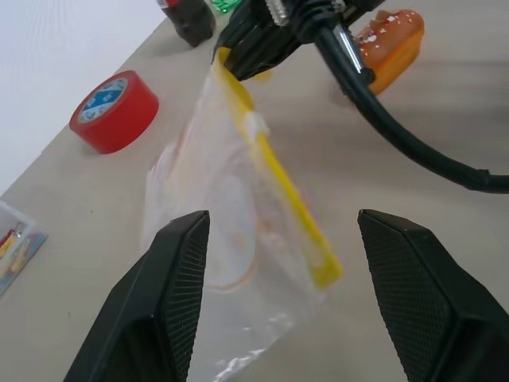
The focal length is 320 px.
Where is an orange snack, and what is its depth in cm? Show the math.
Pixel: (390, 43)
Endpoints: (369, 26), (408, 65)
Size in pixels = √((408 - 369)² + (65 - 26)²) = 55 px
True size ≈ 4.3 cm
Distance = focal length · true size / size in pixels = 320 · 4.3 / 55 = 25.0 cm
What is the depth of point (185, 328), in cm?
7.0
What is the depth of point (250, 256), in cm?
19.0
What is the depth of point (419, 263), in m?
0.07
